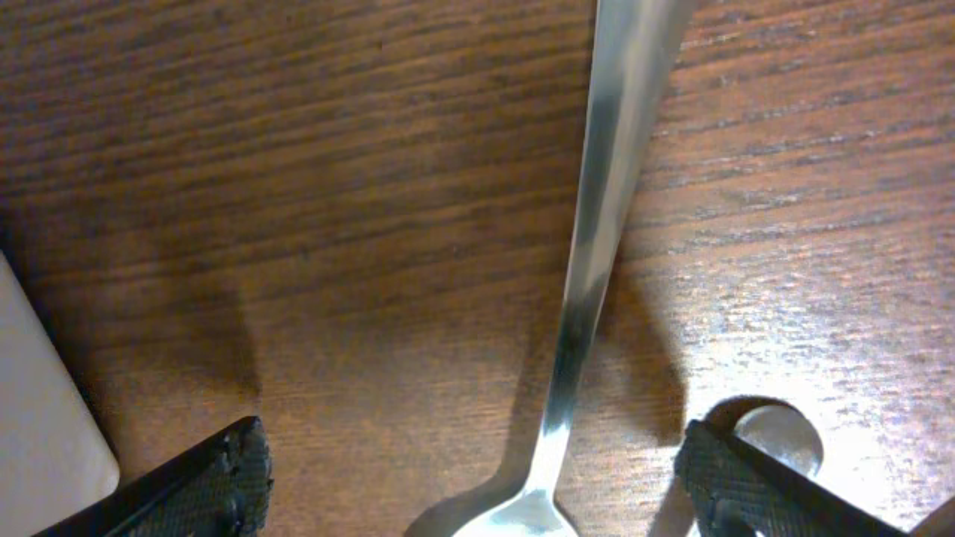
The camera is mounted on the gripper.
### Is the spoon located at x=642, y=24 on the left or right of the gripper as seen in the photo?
The spoon located at x=642, y=24? right.

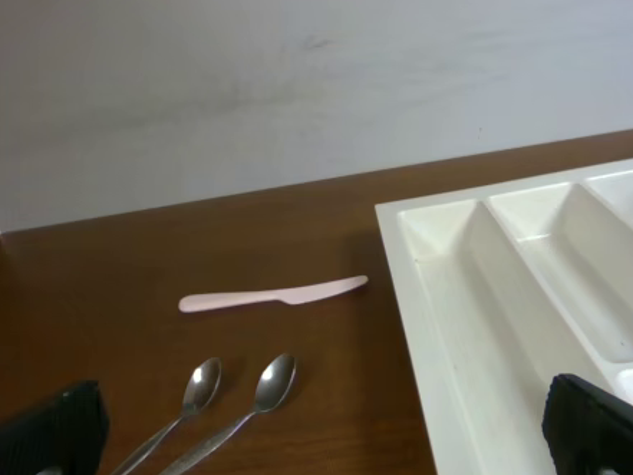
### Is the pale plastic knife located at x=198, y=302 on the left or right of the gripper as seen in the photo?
The pale plastic knife located at x=198, y=302? left.

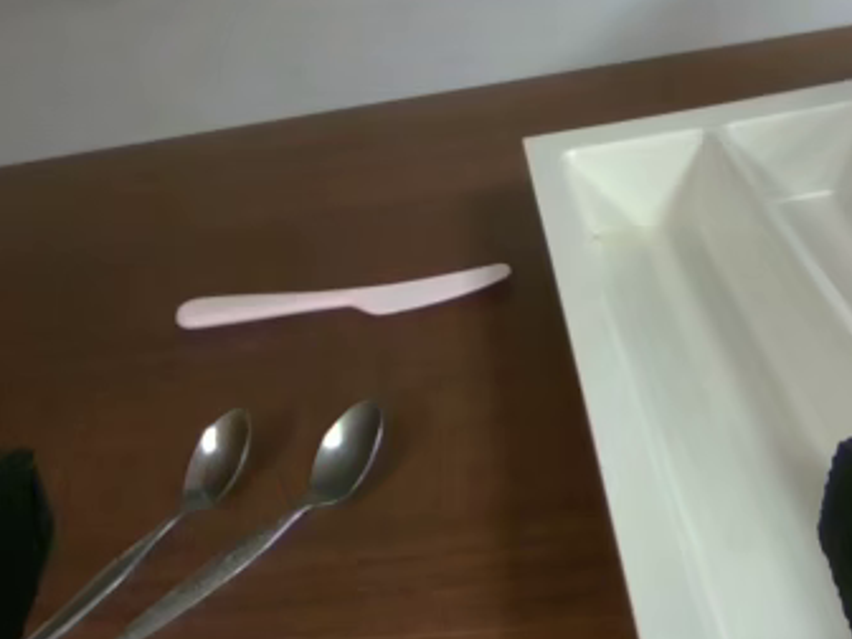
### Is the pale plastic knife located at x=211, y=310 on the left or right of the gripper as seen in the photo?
The pale plastic knife located at x=211, y=310? left.

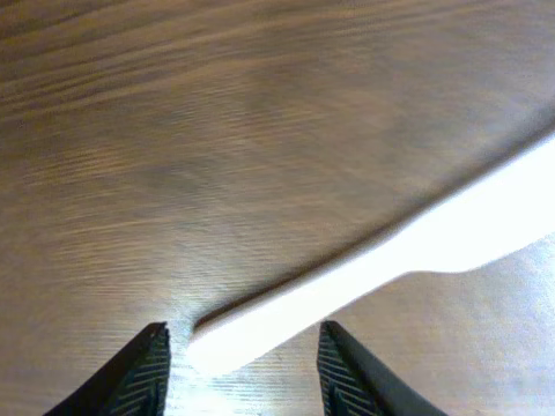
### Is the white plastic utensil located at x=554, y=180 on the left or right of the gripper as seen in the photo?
The white plastic utensil located at x=554, y=180? right.

